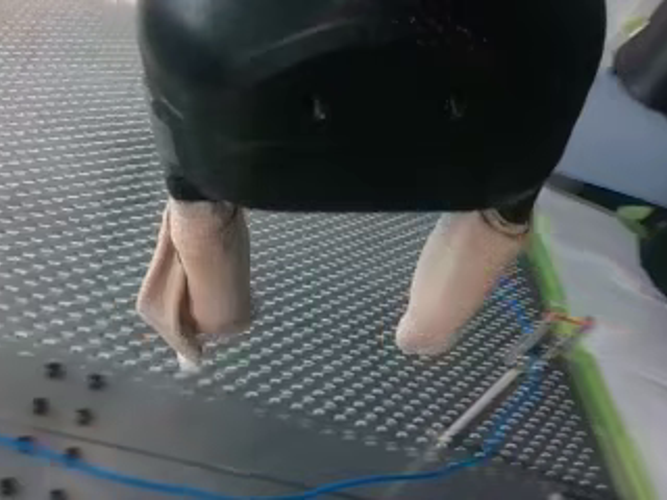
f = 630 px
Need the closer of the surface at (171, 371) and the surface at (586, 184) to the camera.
the surface at (171, 371)
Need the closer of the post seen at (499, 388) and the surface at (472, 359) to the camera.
the post seen at (499, 388)
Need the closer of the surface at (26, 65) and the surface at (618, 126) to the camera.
the surface at (26, 65)
